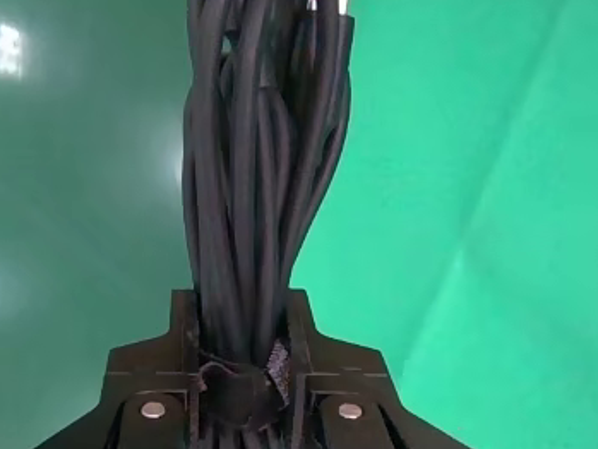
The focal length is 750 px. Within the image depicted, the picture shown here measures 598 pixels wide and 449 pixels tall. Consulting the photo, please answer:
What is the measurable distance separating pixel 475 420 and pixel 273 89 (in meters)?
0.298

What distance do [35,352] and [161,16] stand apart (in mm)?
287

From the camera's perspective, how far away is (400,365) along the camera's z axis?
0.414 meters

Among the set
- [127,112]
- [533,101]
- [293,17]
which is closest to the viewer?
[293,17]

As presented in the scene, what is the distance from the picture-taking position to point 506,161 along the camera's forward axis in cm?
37.5

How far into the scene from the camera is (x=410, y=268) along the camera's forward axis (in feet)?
1.331

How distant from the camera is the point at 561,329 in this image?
0.370 m

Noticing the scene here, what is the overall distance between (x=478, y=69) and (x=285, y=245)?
25.4cm

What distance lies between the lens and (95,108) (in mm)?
507

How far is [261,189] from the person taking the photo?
14.5 centimetres

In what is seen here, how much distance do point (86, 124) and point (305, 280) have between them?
19.6 cm

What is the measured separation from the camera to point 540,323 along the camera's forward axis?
0.374 meters

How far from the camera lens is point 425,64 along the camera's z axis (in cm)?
39.0

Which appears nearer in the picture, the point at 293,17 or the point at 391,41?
the point at 293,17

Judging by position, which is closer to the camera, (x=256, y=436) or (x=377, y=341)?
(x=256, y=436)

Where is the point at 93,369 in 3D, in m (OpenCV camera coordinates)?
(-0.156, 0.110, 0.544)

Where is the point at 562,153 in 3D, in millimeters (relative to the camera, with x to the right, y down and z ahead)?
(118, -31, 362)

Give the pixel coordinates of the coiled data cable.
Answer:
(264, 173)
